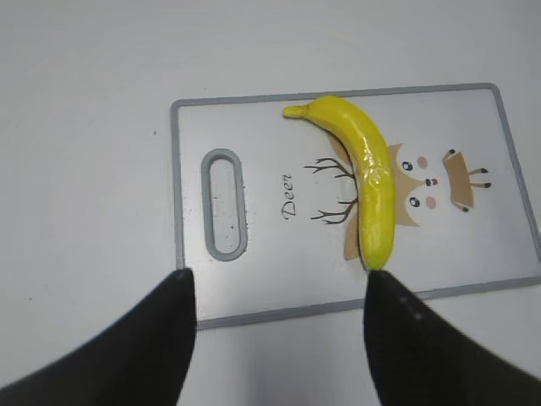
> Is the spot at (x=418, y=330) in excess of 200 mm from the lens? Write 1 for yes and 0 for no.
0
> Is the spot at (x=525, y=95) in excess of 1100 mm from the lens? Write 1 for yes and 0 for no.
0
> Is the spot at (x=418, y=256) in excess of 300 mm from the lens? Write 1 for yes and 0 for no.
1
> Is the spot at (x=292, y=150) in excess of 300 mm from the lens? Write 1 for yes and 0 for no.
1
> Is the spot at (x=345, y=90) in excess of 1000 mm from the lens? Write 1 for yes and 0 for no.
0
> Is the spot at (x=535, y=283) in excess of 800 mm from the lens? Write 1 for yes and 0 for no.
0
